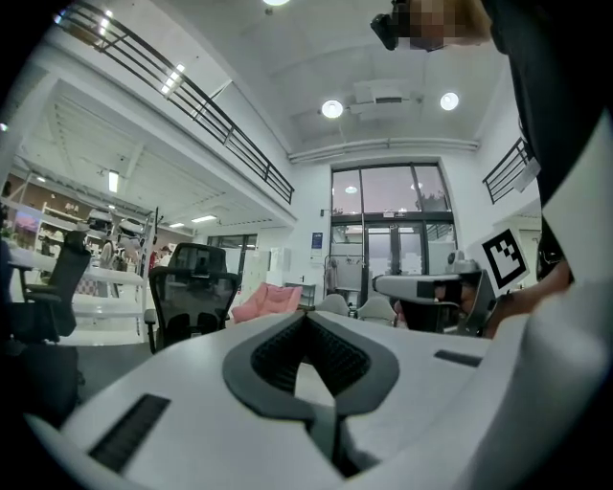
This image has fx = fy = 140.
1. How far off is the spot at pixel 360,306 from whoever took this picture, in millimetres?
It's about 3498 mm away.
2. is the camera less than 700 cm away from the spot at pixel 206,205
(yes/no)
yes
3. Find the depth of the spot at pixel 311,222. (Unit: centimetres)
Maybe 415.5 cm.
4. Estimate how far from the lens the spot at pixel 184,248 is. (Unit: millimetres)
641 mm, roughly.
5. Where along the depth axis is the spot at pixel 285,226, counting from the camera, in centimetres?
I'd say 432.5 cm.
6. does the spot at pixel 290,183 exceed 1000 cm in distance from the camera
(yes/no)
no
